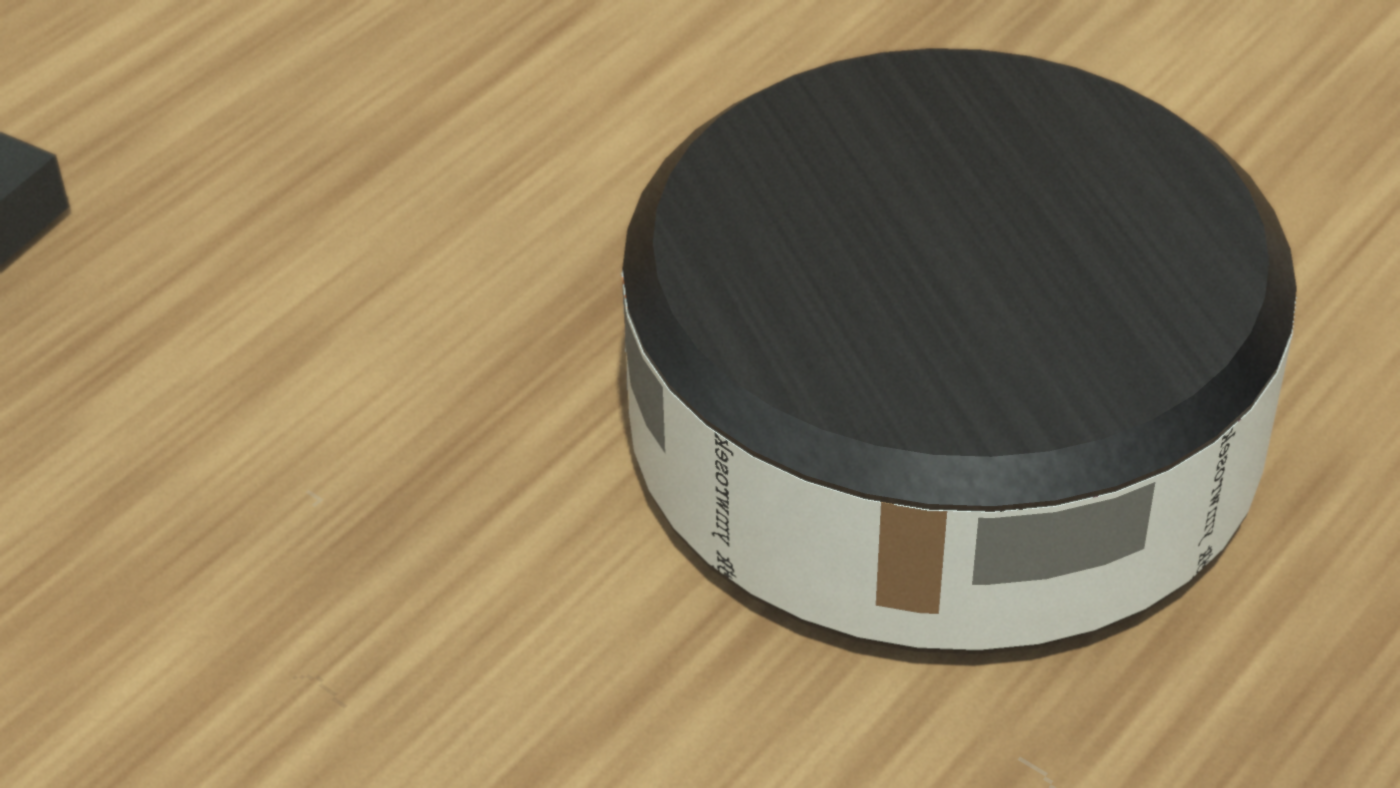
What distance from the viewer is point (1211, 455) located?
29.2cm

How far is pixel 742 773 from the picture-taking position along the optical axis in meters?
0.295

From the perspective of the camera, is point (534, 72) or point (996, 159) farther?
point (534, 72)

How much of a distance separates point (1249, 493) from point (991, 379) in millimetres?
43

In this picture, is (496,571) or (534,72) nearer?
(496,571)

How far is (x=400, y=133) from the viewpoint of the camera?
381mm

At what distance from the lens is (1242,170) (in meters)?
0.322

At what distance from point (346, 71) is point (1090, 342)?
148mm

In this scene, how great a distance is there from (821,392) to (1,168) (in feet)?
0.445

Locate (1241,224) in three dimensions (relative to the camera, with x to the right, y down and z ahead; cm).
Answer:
(6.8, -2.1, 31.0)

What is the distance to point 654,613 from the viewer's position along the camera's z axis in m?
0.313

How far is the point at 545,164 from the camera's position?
0.375m

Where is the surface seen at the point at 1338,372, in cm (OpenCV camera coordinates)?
(8.8, -0.3, 34.1)

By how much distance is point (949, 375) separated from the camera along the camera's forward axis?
11.50 inches

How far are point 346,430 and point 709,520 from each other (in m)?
0.059

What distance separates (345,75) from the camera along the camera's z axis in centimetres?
39.2

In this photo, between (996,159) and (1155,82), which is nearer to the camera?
(996,159)
